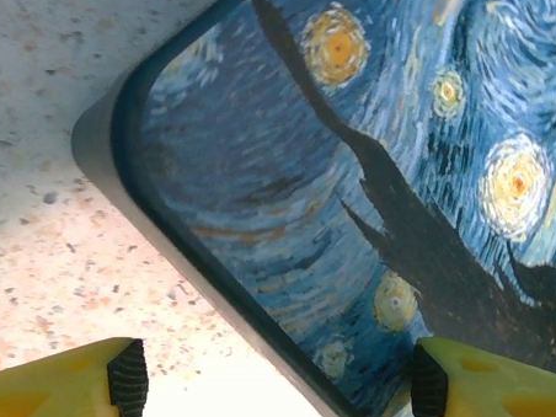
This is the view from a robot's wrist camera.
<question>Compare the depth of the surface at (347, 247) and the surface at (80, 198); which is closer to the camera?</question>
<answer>The surface at (347, 247) is closest.</answer>
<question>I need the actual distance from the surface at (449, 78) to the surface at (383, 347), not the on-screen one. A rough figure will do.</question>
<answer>Around 5 centimetres.</answer>
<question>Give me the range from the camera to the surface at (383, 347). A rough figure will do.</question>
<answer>I'd say 9 centimetres.</answer>
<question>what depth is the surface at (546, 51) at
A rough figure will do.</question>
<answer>The depth is 10 centimetres.</answer>
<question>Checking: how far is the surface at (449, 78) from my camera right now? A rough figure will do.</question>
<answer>Roughly 9 centimetres from the viewpoint.</answer>
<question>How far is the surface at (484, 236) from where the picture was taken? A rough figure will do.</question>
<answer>The depth is 10 centimetres.</answer>
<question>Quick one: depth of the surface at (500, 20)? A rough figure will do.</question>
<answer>It's about 10 centimetres away.</answer>
